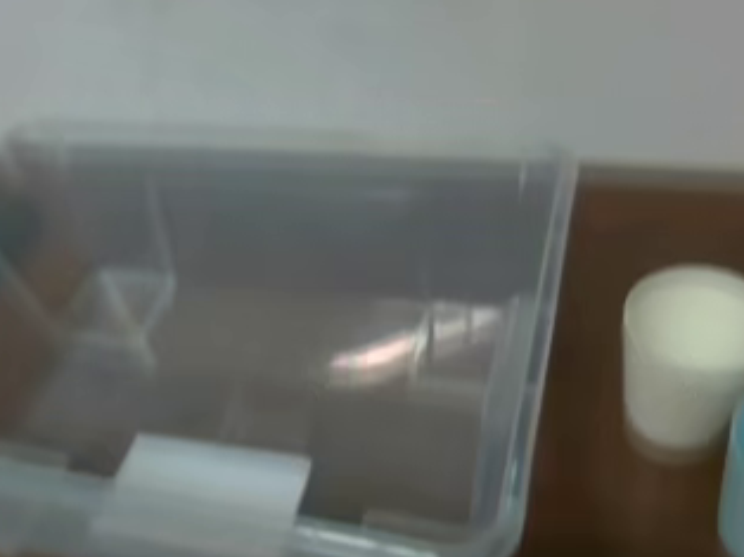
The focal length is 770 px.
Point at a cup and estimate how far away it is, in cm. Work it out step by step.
Pixel: (702, 314)
Opposite edges: (702, 266), (702, 451)
Apparent size = 451 - 266 = 185 px
True size ≈ 10.5 cm
Depth = focal length × true size / apparent size = 770 × 10.5 / 185 = 43.7 cm
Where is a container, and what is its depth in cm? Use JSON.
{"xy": [195, 335], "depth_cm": 55.7}
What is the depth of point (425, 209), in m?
0.49
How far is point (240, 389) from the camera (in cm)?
51.7
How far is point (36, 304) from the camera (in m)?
0.54
